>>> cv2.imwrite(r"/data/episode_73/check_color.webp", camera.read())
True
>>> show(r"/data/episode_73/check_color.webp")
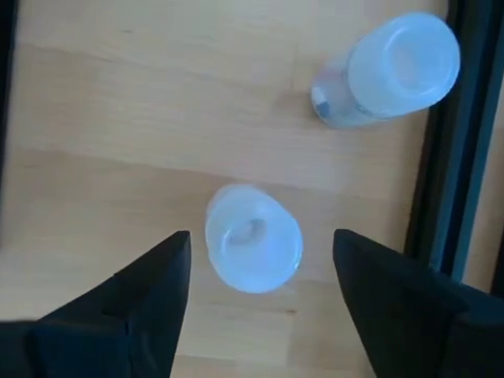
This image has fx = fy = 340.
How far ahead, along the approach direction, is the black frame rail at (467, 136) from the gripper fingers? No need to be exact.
3 inches
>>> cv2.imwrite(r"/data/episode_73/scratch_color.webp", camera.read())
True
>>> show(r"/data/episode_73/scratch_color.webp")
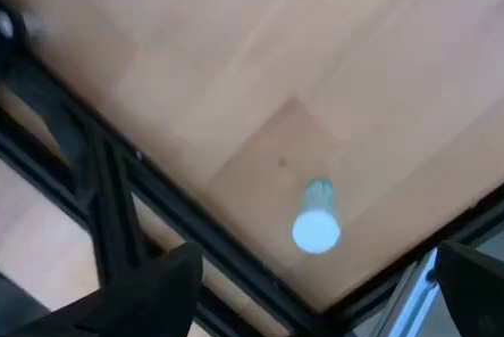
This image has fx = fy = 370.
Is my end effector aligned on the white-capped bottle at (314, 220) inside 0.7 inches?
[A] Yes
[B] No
B
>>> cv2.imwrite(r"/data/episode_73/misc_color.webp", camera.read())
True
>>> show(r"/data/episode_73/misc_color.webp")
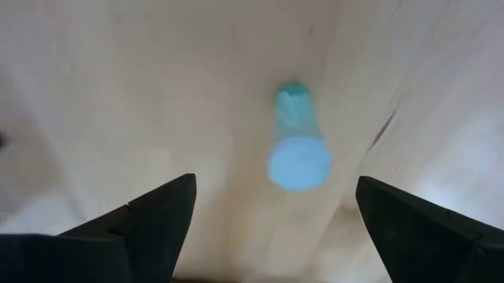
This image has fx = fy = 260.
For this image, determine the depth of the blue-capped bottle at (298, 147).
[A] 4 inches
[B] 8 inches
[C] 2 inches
A
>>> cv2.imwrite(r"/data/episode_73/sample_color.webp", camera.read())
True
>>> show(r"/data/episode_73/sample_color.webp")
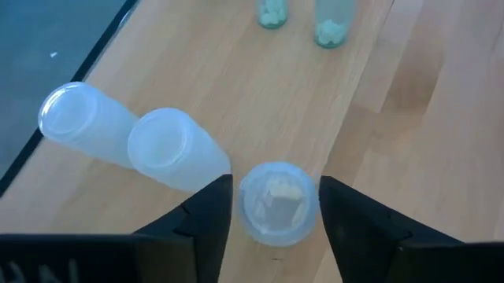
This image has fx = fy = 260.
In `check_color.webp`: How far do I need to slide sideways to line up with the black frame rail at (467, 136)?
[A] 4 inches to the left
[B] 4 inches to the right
B
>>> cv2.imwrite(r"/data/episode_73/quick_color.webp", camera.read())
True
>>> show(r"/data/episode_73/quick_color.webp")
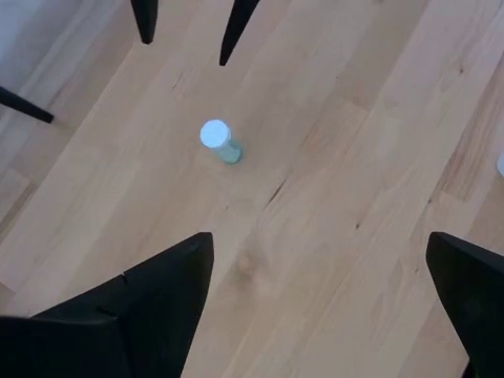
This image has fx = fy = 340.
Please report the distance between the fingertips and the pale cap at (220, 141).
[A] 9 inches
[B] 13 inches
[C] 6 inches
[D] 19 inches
A
